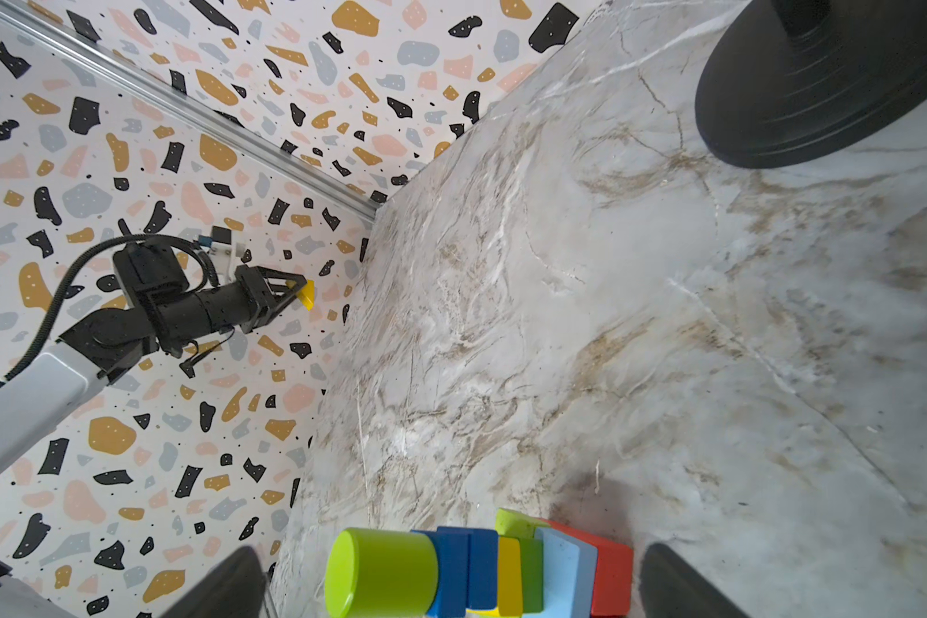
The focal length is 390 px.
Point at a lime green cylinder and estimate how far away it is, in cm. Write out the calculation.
Position in the image: (381, 569)
Opposite edges: (326, 574), (438, 574)
Apparent span = 438 − 326 = 112 px
Real span ≈ 4.4 cm
Distance = focal length × real span ÷ apparent span = 390 × 4.4 ÷ 112 = 15.3 cm
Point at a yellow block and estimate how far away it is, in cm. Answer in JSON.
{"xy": [508, 607], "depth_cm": 17.2}
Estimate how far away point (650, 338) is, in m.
0.230
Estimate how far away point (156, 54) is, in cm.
60.9
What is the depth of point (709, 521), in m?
0.179
